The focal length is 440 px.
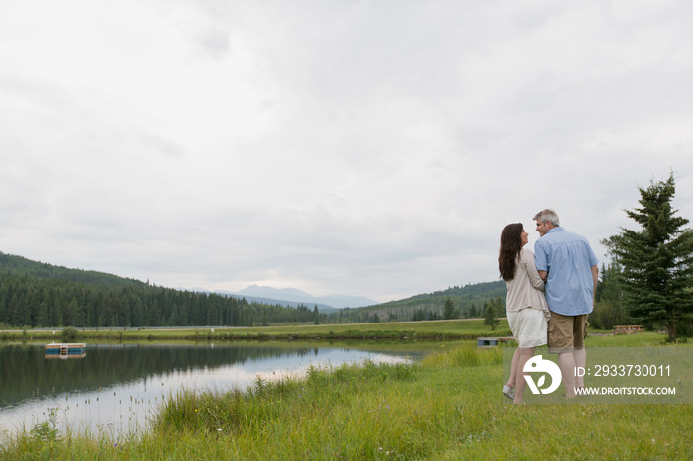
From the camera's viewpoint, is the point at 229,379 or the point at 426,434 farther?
the point at 229,379

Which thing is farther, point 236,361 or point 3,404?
point 236,361

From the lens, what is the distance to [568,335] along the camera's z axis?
5.21 metres

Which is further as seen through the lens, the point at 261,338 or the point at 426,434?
the point at 261,338

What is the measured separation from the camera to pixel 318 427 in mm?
5191

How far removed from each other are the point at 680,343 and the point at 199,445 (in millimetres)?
15904

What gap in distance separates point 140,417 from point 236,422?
537 cm

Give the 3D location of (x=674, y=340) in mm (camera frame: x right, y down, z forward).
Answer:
(12139, 4083, 16219)

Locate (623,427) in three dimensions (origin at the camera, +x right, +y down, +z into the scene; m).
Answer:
(2.26, 1.61, 3.58)

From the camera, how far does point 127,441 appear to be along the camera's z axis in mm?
6094

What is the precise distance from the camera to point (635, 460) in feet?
9.75

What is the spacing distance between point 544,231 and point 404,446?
131 inches

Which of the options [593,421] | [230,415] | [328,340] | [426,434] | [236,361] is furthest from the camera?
[328,340]

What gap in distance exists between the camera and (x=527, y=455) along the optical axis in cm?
331

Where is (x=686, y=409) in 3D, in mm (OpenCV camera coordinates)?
(3145, 1652, 4055)

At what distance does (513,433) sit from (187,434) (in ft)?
14.1

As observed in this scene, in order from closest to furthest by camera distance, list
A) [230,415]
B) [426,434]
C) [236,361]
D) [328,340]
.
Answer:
1. [426,434]
2. [230,415]
3. [236,361]
4. [328,340]

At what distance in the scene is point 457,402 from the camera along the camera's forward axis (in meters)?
5.57

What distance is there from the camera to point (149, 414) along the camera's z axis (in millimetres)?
9422

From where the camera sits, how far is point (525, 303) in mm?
5348

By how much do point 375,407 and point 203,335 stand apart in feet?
237

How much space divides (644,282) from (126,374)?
27529 millimetres

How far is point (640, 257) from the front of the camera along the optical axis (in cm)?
1727
